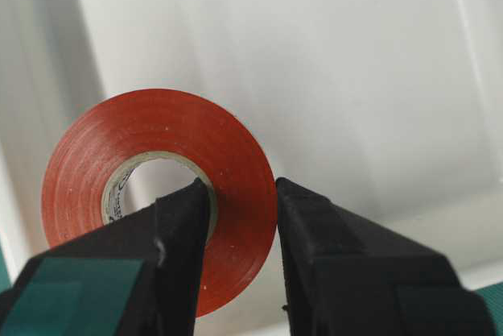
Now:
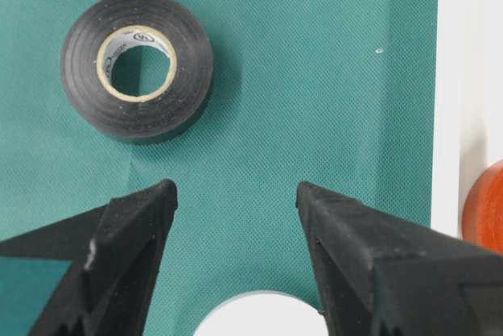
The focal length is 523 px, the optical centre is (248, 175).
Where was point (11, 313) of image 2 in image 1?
on the gripper
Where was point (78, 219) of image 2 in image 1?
on the gripper
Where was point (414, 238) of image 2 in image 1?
on the gripper
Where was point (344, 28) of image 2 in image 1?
out of view
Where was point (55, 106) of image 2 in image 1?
out of view
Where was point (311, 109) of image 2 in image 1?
out of view
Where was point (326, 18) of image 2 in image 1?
out of view
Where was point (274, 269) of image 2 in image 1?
out of view
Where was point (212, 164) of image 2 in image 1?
out of view
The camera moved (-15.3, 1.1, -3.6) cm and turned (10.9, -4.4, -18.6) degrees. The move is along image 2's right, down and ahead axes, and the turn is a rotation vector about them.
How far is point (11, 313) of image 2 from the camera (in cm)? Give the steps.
In image 1: it moves with the camera, so can't triangulate
Estimated depth ≈ 7.7 cm
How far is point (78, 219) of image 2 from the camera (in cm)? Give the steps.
In image 1: it moves with the camera, so can't triangulate
Estimated depth ≈ 11.0 cm
